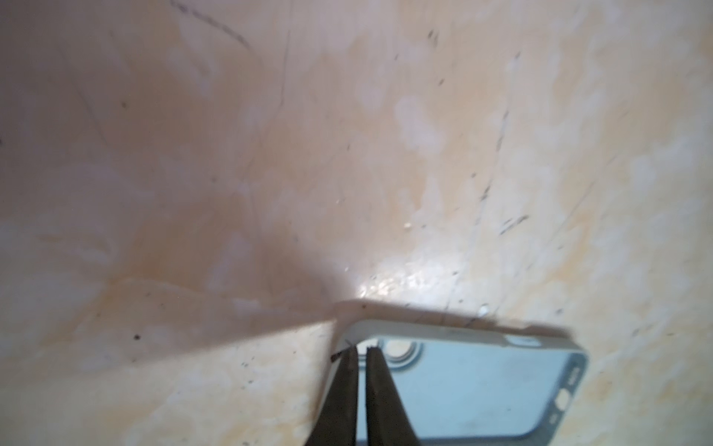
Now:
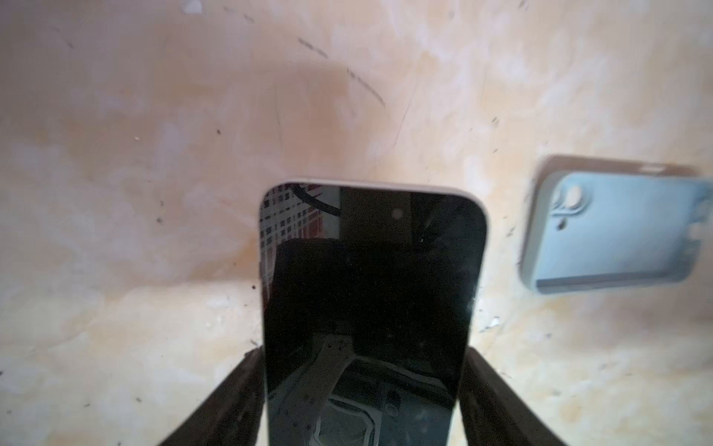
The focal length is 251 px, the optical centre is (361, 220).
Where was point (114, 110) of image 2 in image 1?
out of view
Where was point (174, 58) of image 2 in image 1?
out of view
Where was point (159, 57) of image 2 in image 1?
out of view
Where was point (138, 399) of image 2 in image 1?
out of view
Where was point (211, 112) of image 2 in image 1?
out of view
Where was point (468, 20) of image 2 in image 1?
out of view
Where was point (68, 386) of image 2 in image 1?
out of view
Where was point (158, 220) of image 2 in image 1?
out of view
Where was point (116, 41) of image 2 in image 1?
out of view
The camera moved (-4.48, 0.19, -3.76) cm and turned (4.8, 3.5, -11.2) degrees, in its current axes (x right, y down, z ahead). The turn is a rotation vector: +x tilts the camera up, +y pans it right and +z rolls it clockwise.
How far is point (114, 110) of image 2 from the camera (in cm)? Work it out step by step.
Match in image 1: out of view, so can't triangulate
Estimated depth ≈ 9.8 cm
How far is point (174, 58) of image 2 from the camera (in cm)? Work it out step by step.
Match in image 1: out of view, so can't triangulate
Estimated depth ≈ 9.9 cm
